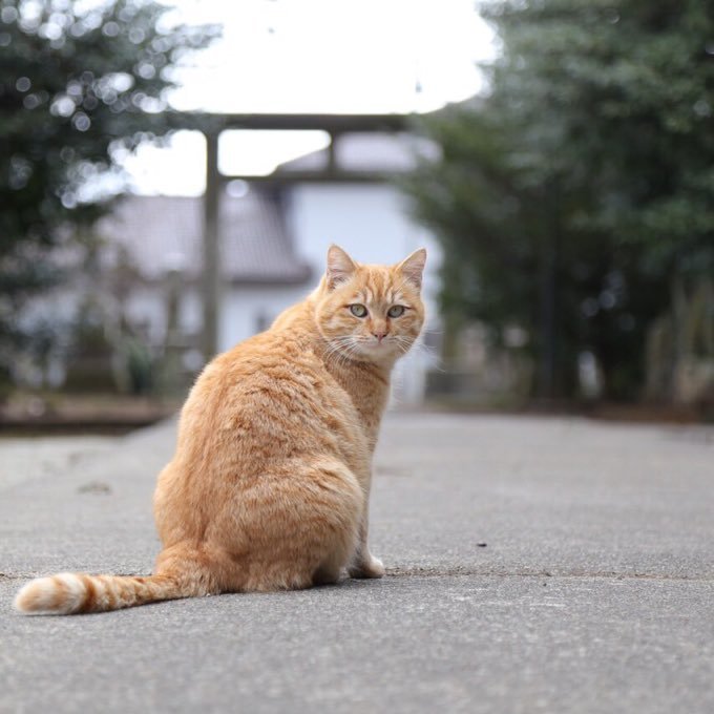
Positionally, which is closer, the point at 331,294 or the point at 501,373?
the point at 331,294

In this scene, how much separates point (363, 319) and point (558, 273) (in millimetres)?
12737

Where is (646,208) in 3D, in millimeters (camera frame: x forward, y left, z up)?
(12047, -3018, 1550)

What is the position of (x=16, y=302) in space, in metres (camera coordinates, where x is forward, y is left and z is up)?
(14.55, 4.30, 0.68)

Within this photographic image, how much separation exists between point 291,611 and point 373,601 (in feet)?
0.94

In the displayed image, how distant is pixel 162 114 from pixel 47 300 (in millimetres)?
7045

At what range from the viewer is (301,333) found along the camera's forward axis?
3.89m

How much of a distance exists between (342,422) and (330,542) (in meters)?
0.44

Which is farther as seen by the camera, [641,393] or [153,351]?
[153,351]

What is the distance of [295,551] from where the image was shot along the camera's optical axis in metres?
3.29

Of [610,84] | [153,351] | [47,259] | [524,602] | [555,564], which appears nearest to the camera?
[524,602]

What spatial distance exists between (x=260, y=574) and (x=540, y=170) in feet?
34.7

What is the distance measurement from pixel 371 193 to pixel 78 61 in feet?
80.4

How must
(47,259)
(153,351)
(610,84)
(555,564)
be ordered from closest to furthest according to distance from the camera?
(555,564) → (610,84) → (47,259) → (153,351)

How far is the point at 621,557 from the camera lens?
13.6ft

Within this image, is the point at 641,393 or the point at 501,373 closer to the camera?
the point at 641,393

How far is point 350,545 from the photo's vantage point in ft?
11.1

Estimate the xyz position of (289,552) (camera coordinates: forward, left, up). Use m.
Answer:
(3.29, 0.19, -0.56)

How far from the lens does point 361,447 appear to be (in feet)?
12.0

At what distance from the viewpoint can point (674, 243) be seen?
450 inches

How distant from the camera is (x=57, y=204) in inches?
471

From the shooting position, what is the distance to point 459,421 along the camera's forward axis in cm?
1314

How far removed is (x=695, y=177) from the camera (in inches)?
419
